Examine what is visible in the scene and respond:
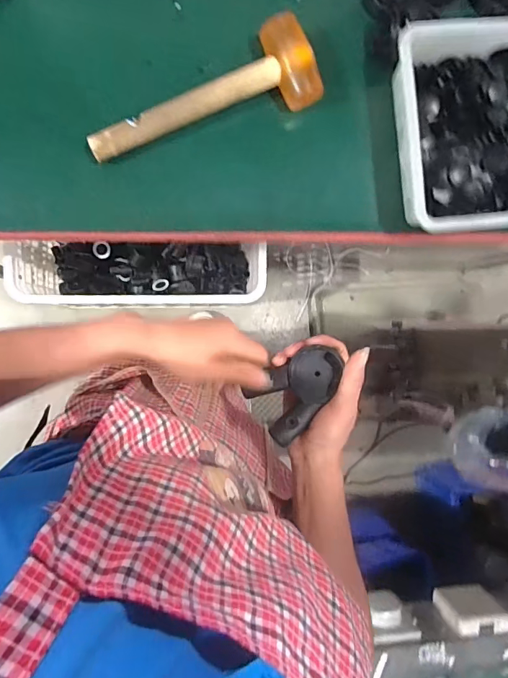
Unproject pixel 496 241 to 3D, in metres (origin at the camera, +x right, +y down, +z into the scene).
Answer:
(0.683, -0.276, 1.229)

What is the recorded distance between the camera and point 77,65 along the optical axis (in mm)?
525

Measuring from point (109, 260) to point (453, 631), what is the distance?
1.102m

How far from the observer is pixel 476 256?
4.287ft

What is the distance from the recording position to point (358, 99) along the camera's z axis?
1.778ft

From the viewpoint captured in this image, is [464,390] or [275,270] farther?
[275,270]

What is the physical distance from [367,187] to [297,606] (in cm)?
47.4

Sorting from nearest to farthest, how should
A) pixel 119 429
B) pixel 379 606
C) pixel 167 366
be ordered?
pixel 119 429, pixel 167 366, pixel 379 606

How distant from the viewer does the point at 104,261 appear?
1187 millimetres

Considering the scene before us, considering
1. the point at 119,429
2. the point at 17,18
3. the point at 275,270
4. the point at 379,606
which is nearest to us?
the point at 119,429

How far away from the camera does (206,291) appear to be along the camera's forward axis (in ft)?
4.080

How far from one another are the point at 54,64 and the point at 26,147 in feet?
0.357

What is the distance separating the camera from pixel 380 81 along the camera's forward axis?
54.4 cm

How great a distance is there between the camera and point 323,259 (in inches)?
55.51

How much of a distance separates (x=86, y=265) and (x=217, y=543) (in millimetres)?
1072

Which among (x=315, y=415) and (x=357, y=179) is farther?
(x=357, y=179)

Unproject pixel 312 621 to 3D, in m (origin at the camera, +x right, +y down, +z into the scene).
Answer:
(0.034, 0.165, 0.253)

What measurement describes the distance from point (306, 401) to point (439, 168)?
36.0 cm

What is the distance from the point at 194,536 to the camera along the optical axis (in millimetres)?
244

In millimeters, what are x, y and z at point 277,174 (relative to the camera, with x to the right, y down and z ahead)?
(30, -208, 544)

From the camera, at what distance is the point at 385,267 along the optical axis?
143.1cm

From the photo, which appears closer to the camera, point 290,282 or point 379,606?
point 379,606

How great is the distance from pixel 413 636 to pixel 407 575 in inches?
15.42
